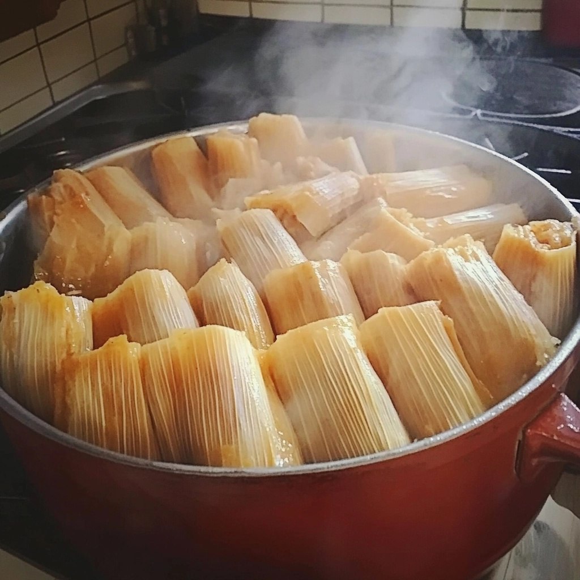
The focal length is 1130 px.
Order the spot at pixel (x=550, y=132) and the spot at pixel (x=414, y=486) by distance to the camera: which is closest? spot at pixel (x=414, y=486)
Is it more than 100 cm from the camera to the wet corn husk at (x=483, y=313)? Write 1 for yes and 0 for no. 0
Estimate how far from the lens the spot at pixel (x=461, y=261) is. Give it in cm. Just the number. 68.3
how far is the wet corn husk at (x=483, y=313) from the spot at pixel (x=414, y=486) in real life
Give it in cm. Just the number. 11.9
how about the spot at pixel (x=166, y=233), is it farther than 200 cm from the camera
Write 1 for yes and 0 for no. 0
